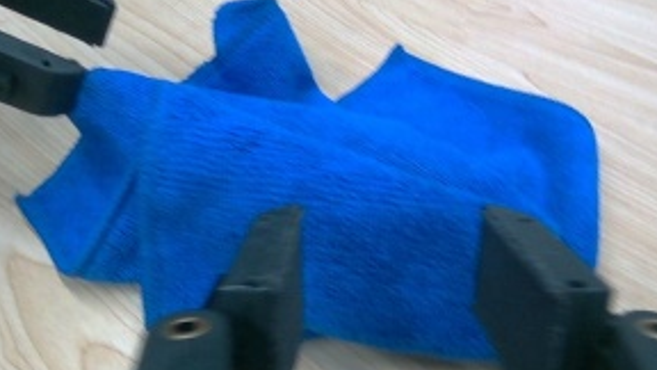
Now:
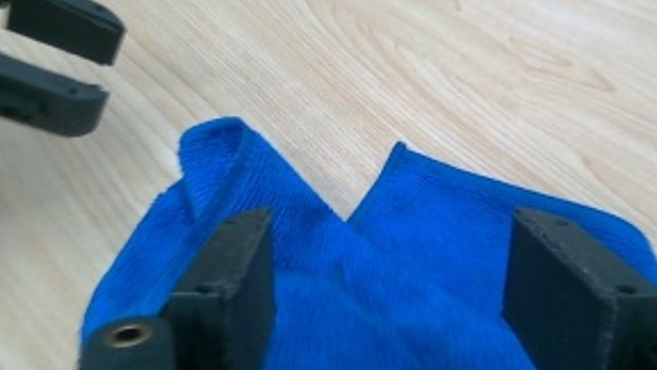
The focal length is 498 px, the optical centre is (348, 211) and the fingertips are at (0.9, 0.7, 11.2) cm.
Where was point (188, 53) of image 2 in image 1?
[171, 13]
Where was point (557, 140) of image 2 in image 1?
[500, 62]
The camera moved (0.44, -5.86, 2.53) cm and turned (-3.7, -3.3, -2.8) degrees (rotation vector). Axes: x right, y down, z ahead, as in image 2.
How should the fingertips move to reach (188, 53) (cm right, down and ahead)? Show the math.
In image 1: (171, 13)
Lens distortion: small
With the camera's turn undone = (171, 13) rotated by (3.7, 3.3, 2.8) degrees = (209, -29)
Parallax in y = -29 − 53 = -82 px
Pixels from centre = -29 − 211 = -240 px
Depth = (focal length × move down − pixels from centre × move ahead) ÷ parallax = (498 × (-5.86) − (-240) × 2.53) ÷ (-82) = (-2918.28 − (-607.2)) ÷ (-82) = -2311.08 ÷ (-82) = 28.2 cm
Right of the camera = (x − centre x) × depth ÷ focal length = (188 − 348) × 28.2 ÷ 498 = -9.1 cm
Down from the camera = (y − centre y) × depth ÷ focal length = (53 − 211) × 28.2 ÷ 498 = -8.9 cm
From the fingertips = (right, down, depth) − fingertips = (-9.1, -8.9, 28.2) − (0.9, 0.7, 11.2) = (-10.0, -9.6, 17.0) cm
Between the fingers? no
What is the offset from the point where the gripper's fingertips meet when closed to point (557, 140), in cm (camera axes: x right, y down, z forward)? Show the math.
In image 1: (500, 62)
Lens distortion: small
With the camera's turn undone = (500, 62) rotated by (3.7, 3.3, 2.8) degrees = (544, 32)
Parallax in y = 32 − 140 = -108 px
Pixels from centre = 32 − 211 = -179 px
Depth = (focal length × move down − pixels from centre × move ahead) ÷ parallax = (498 × (-5.86) − (-179) × 2.53) ÷ (-108) = (-2918.28 − (-452.87)) ÷ (-108) = -2465.41 ÷ (-108) = 22.8 cm
Right of the camera = (x − centre x) × depth ÷ focal length = (557 − 348) × 22.8 ÷ 498 = 9.6 cm
Down from the camera = (y − centre y) × depth ÷ focal length = (140 − 211) × 22.8 ÷ 498 = -3.3 cm
From the fingertips = (right, down, depth) − fingertips = (9.6, -3.3, 22.8) − (0.9, 0.7, 11.2) = (8.7, -4.0, 11.6) cm
Between the fingers? no
